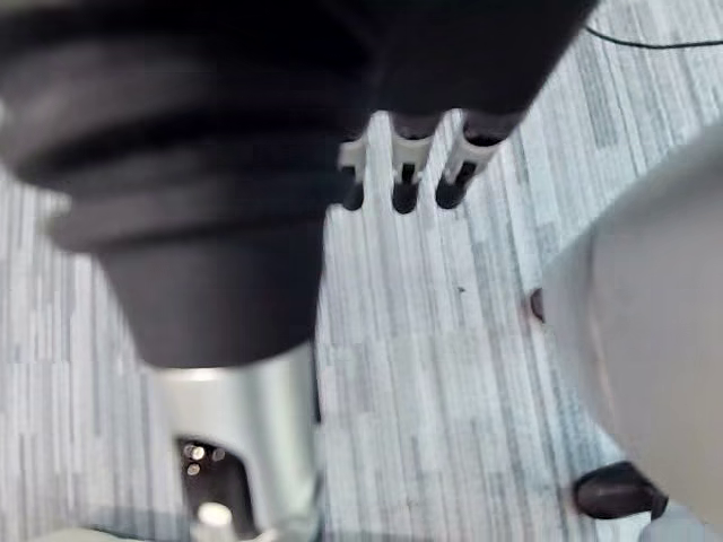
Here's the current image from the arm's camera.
the depth at point (x=414, y=428)? No need to be exact. Reply in plain English.
Answer:
I'd estimate 593 millimeters.
Find the distance between point (x=211, y=194) and the camera. No need to be exact. Reply in plain English.
Answer:
That's 42 millimeters.
Figure out whether point (x=488, y=490) or point (x=547, y=68) is nearer the camera. Reply in plain English.
Answer:
Point (x=547, y=68) is closer.
Camera distance of point (x=412, y=279)? No need to be exact. Reply in plain English.
Answer:
It's about 624 millimeters away.
Please verify whether the lens is less than 410 millimeters from point (x=467, y=293). Write 1 for yes and 0 for no.
Answer:
0
Depth to point (x=32, y=258), please. No need to be exact. Reply in plain English.
Answer:
The camera is 975 millimeters from point (x=32, y=258).
